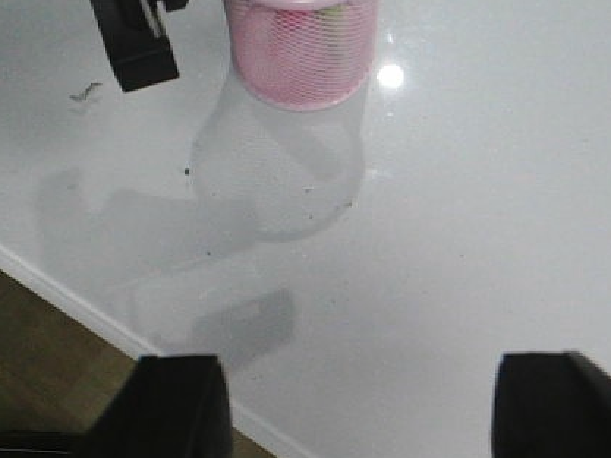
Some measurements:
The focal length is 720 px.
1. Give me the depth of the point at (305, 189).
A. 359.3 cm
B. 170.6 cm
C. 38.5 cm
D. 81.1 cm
C
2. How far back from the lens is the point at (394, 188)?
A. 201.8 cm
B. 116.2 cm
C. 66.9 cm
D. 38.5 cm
D
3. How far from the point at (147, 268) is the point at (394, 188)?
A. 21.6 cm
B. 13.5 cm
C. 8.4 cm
B
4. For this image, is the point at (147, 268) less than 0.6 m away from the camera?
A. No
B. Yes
B
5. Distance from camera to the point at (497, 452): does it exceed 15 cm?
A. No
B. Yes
A
